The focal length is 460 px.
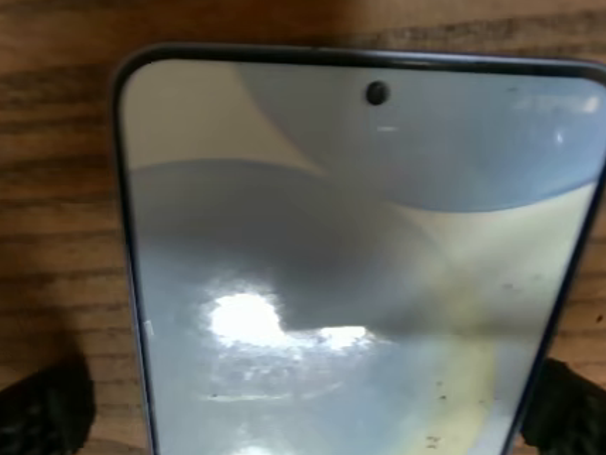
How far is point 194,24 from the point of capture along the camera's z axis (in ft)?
0.22

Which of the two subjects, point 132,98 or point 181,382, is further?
point 181,382

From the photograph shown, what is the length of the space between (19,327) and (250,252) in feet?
0.16

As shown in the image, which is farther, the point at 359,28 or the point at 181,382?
the point at 181,382

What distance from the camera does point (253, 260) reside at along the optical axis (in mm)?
77

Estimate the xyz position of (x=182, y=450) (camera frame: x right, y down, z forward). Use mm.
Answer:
(-26, 47, 96)

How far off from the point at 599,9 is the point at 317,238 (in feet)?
0.18

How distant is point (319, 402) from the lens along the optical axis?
9.1 cm

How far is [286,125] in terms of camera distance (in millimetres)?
69

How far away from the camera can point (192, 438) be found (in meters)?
0.10

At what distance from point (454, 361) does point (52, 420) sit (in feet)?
0.24

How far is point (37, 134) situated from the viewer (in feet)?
0.23

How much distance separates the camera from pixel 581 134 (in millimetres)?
70

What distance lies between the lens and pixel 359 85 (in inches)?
2.63

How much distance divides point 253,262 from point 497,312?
0.146 feet

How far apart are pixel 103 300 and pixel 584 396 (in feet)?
0.28

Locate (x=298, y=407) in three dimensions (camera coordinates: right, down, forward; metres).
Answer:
(-0.001, 0.036, 0.091)

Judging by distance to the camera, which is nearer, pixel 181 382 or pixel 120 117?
pixel 120 117

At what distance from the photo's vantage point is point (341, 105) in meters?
0.07

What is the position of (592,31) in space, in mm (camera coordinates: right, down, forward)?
(43, -29, 70)

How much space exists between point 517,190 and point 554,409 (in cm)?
4.3
